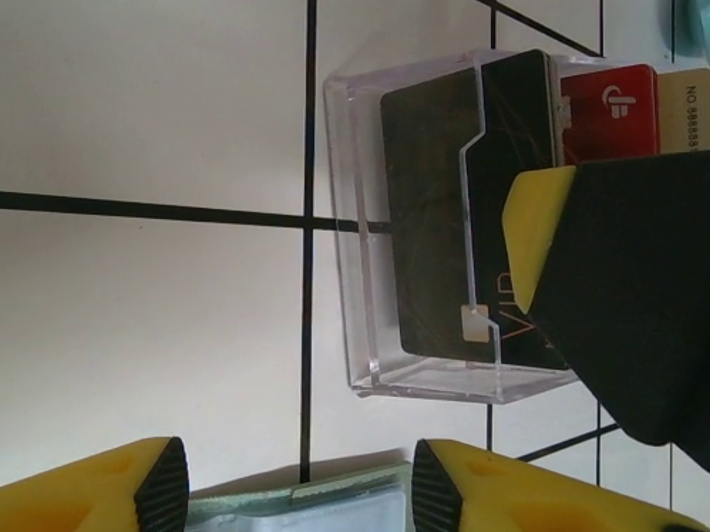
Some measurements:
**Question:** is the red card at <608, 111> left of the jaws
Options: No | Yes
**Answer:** No

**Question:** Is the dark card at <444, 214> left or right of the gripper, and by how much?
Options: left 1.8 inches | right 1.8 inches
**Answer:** right 1.8 inches

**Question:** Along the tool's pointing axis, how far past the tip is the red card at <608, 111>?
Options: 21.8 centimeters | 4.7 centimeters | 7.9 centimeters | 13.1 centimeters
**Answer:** 13.1 centimeters

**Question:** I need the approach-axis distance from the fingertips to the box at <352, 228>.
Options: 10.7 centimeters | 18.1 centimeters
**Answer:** 10.7 centimeters

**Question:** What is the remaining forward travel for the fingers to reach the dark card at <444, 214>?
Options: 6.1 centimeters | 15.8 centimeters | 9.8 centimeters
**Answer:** 9.8 centimeters

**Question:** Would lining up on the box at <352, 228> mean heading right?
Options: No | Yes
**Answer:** Yes

